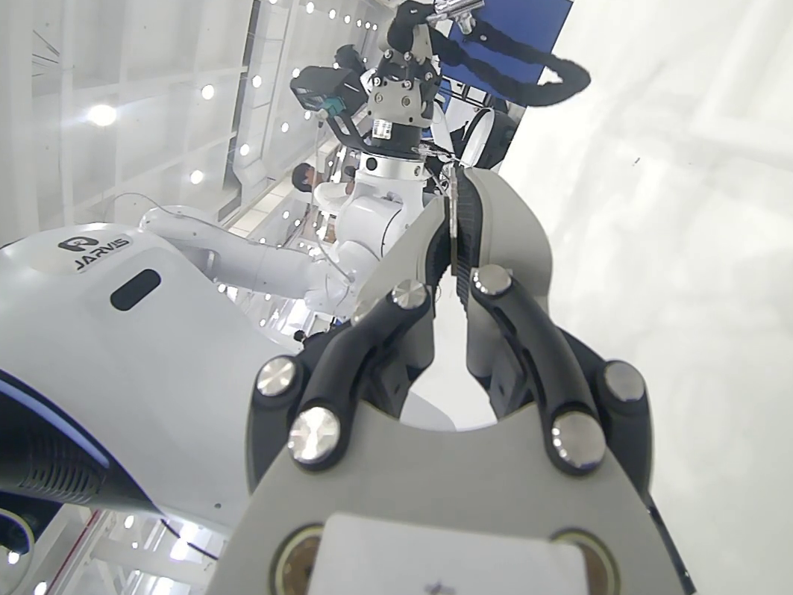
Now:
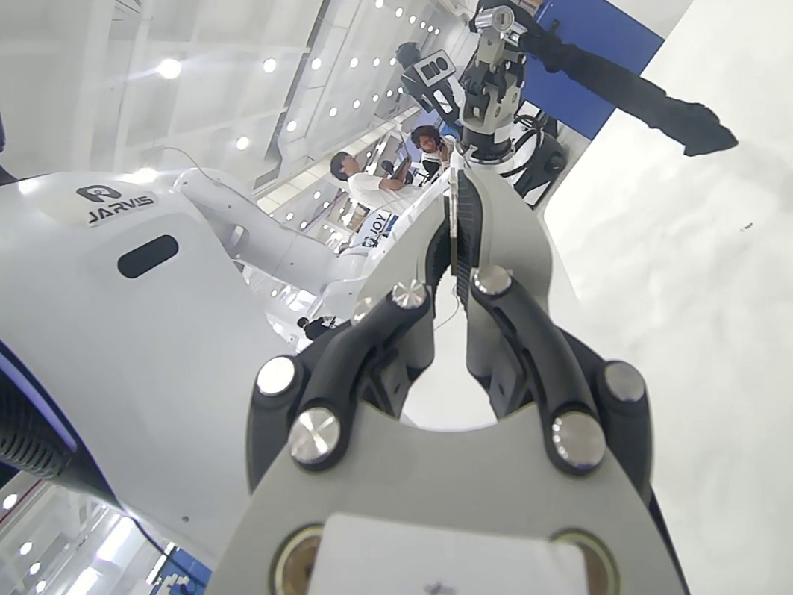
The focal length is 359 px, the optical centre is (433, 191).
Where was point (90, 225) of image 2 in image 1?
[79, 272]
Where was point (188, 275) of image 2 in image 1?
[175, 301]
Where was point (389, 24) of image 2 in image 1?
[324, 28]
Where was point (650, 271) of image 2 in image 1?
[574, 213]
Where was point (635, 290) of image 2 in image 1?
[565, 232]
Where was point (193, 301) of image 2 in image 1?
[185, 321]
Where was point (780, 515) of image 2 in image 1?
[679, 376]
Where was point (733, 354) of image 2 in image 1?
[634, 263]
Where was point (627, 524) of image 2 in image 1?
on the gripper
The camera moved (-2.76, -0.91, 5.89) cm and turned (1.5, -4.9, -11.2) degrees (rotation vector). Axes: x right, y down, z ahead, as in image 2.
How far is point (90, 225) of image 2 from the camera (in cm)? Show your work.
In image 1: (79, 272)
Lens distortion: too large to triangulate
Depth ≈ 30.5 cm
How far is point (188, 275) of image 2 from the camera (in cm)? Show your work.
In image 1: (175, 301)
Lens distortion: too large to triangulate
Depth ≈ 37.6 cm
